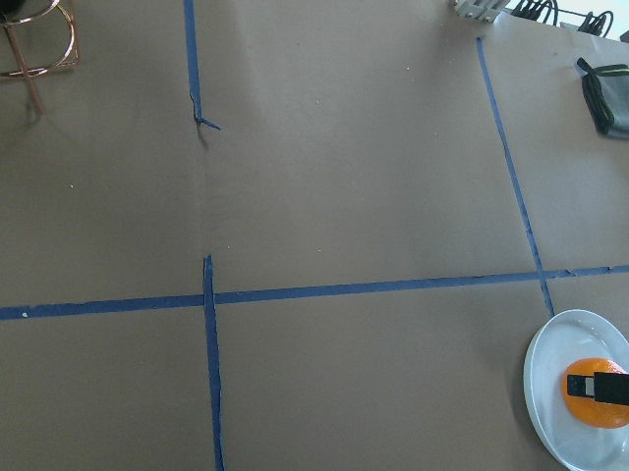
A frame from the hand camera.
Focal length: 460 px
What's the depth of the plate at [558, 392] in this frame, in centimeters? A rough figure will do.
The plate at [558, 392] sits about 51 centimeters away.
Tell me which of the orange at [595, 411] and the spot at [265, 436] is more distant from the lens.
It's the orange at [595, 411].
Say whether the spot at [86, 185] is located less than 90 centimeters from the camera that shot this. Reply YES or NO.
YES
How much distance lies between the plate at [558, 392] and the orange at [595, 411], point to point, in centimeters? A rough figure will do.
4 centimeters
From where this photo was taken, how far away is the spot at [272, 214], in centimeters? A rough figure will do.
45 centimeters from the camera.
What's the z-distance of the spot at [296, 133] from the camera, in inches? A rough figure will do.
Looks like 19 inches.
